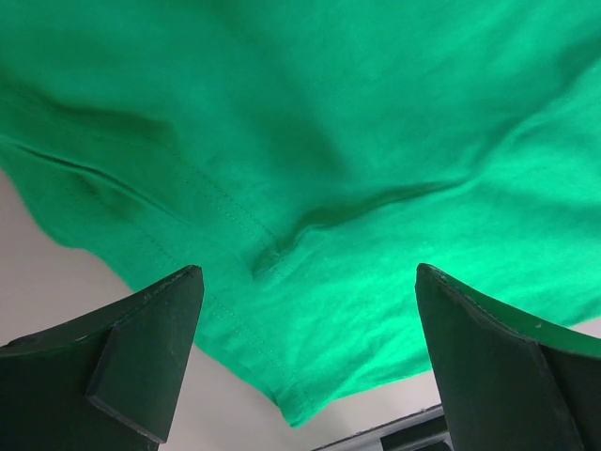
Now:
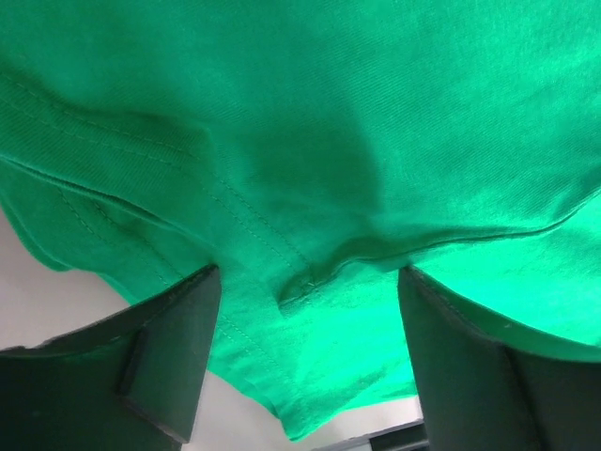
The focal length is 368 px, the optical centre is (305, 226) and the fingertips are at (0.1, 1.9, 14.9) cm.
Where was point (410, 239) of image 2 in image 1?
[357, 204]
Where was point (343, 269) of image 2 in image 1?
[303, 237]
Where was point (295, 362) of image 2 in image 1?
[283, 342]
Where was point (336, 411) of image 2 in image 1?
[332, 394]
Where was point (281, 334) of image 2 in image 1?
[265, 313]
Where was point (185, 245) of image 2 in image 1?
[170, 227]
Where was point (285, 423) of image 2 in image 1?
[284, 408]
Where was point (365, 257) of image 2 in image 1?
[320, 225]
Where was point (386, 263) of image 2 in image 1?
[340, 229]
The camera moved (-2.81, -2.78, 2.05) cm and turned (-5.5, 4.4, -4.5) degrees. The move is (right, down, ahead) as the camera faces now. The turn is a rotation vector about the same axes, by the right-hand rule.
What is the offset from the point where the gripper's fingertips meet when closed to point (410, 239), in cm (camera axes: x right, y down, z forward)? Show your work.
In image 1: (357, 204)
Lens distortion: small
Without the rotation = (357, 204) rotated by (5.5, -4.4, 4.5) degrees = (332, 172)
Shift in x = 332 - 410 = -78 px
Pixels from centre = 332 - 305 = 27 px
Depth = (focal length × move right - pixels from centre × move ahead) / shift = (368 × (-2.81) - 27 × 2.05) / (-78) = (-1034.08 - 55.35) / (-78) = -1089.43 / (-78) = 14.0 cm
Right of the camera = (x - centre x) × depth / focal length = (410 - 305) × 14.0 / 368 = 4.0 cm
Down from the camera = (y - centre y) × depth / focal length = (239 - 226) × 14.0 / 368 = 0.5 cm
Offset = (right, down, depth) - fingertips = (4.0, 0.5, 14.0) - (0.1, 1.9, 14.9) = (3.9, -1.4, -0.9) cm
Would the fingertips close on that exact spot? maybe
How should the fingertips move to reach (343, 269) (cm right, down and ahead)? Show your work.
In image 1: (303, 237)
Lens distortion: small
Without the rotation = (303, 237) rotated by (5.5, -4.4, 4.5) degrees = (275, 200)
Shift in y = 200 - 269 = -69 px
Pixels from centre = 200 - 226 = -26 px
Depth = (focal length × move down - pixels from centre × move ahead) / shift = (368 × (-2.78) - (-26) × 2.05) / (-69) = (-1023.04 - (-53.3)) / (-69) = -969.74 / (-69) = 14.1 cm
Right of the camera = (x - centre x) × depth / focal length = (343 - 305) × 14.1 / 368 = 1.5 cm
Down from the camera = (y - centre y) × depth / focal length = (269 - 226) × 14.1 / 368 = 1.6 cm
Offset = (right, down, depth) - fingertips = (1.5, 1.6, 14.1) - (0.1, 1.9, 14.9) = (1.4, -0.3, -0.8) cm
Would the fingertips close on that exact spot? yes
